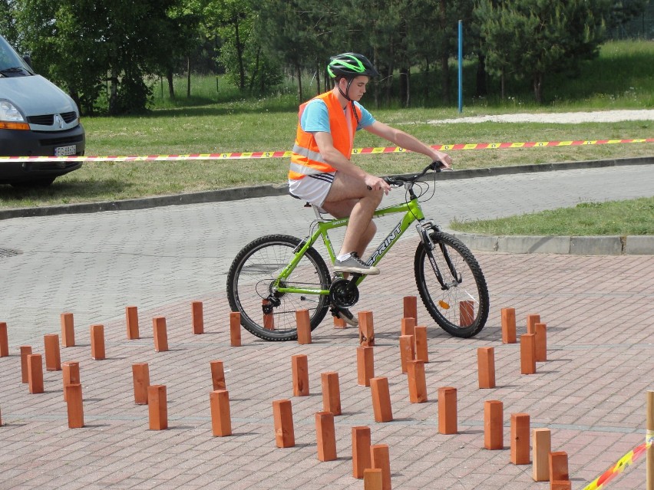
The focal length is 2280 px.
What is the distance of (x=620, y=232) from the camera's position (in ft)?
68.3

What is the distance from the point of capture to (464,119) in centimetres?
6470

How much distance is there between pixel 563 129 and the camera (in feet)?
166

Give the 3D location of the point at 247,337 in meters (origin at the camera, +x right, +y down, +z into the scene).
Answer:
(-0.54, 0.64, 15.62)

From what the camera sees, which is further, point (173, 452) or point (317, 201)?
point (317, 201)

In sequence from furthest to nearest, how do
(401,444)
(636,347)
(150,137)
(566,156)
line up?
(150,137) > (566,156) > (636,347) > (401,444)

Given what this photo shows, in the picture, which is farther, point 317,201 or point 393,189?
point 393,189

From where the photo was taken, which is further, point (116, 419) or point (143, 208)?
point (143, 208)

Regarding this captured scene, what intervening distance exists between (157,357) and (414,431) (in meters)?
4.16

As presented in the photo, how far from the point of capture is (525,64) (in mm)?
75714

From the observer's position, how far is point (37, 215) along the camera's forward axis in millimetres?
30220

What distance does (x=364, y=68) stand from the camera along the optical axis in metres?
14.7

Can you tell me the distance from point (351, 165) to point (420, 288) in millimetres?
1130

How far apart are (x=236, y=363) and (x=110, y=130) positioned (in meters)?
52.5

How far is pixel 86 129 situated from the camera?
6719 centimetres

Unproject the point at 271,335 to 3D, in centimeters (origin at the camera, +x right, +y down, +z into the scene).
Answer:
(-37, 61, 1528)

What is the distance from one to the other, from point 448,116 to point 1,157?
37.1 m

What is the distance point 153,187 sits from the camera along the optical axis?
33689 millimetres

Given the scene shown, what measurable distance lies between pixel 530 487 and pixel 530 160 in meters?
30.0

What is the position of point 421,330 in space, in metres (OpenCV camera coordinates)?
(0.53, 0.49, 12.96)

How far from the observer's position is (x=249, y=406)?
38.6 feet

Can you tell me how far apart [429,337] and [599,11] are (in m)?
61.6

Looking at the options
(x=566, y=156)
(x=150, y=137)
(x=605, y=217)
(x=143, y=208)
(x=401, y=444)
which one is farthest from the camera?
(x=150, y=137)
